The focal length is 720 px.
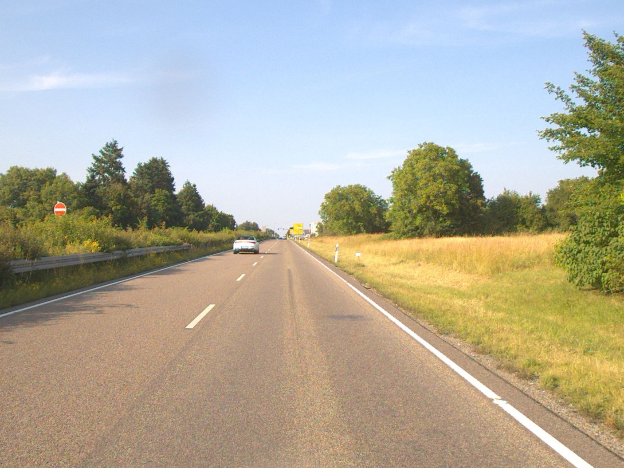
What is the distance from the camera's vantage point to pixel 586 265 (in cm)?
1652

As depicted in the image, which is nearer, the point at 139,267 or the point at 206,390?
the point at 206,390

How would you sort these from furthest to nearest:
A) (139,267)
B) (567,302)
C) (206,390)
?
(139,267)
(567,302)
(206,390)

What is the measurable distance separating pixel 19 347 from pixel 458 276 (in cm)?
1988

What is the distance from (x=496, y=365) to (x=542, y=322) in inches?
212

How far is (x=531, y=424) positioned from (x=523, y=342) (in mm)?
4903

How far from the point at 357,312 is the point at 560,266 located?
8.69m

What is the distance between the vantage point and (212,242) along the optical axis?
6202 centimetres

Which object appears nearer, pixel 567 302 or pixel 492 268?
pixel 567 302

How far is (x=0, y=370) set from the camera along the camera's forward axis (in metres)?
7.93

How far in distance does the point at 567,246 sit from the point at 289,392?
12542 millimetres

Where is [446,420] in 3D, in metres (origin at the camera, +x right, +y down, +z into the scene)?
(1.14, 1.50, 6.05)

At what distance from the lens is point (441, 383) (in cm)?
761

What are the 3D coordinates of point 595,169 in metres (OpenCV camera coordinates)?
(6.79, -1.47, 17.22)

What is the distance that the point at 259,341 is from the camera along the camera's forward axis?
10.4m

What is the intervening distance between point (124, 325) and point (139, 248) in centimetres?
2028

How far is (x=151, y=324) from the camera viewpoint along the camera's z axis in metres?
12.2

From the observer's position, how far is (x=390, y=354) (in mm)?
9469

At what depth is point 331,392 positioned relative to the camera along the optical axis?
7.14m

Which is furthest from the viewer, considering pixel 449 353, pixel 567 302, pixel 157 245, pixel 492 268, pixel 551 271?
pixel 157 245

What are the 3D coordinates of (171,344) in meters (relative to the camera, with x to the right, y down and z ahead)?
(-1.97, 1.48, 10.04)

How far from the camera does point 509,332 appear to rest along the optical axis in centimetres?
1199

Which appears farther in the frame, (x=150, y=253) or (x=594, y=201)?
(x=150, y=253)
